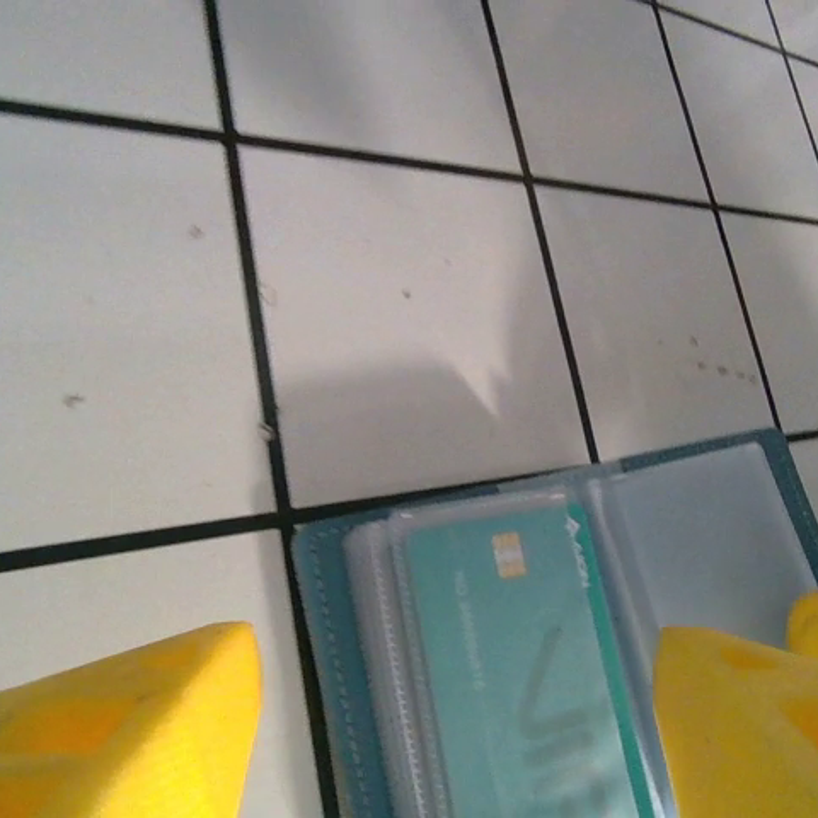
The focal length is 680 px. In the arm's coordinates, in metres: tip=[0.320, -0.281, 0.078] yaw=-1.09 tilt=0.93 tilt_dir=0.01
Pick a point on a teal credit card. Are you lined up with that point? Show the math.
Teal credit card: at (525, 665)
Going straight down, the gripper lands at: (290, 652)
Error right in the picture: about 0.057 m
Error up in the picture: about -0.003 m
Picture right, in the arm's axes = (cos(yaw), sin(yaw)) = (cos(-1.09), sin(-1.09)) = (0.462, -0.887)
Picture up, in the arm's axes = (-sin(yaw), cos(yaw)) = (0.887, 0.462)
Move = error right * picture right + error up * picture up = 0.057 * (0.462, -0.887) + (-0.003) * (0.887, 0.462) = (0.024, -0.052) m
Goal = tip + move = (0.320, -0.281) + (0.024, -0.052) = (0.344, -0.333) m
Distance to move = sqrt(0.024^2 + (-0.052)^2) = 0.057 m
Lined up (within 0.02 m)? 0.057 >= 0.02, so no
